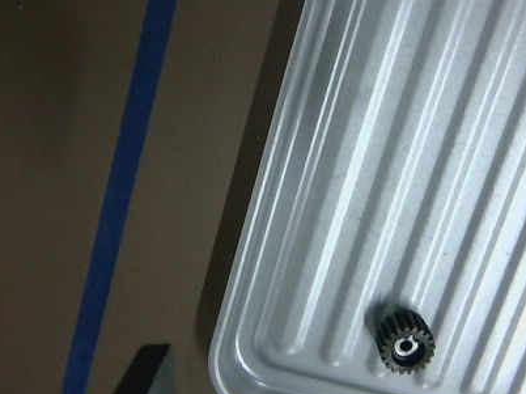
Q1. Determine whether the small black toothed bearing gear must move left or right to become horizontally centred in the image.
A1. Left

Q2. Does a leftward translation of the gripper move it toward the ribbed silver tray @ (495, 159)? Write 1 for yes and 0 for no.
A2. 0

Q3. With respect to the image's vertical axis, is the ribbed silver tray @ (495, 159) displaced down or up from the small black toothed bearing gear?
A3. Up

